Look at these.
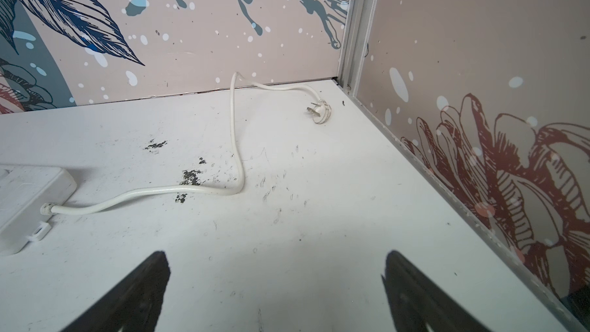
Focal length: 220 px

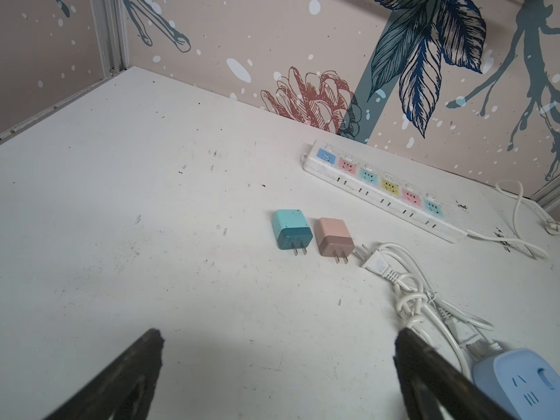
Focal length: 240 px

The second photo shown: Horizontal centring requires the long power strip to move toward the left.
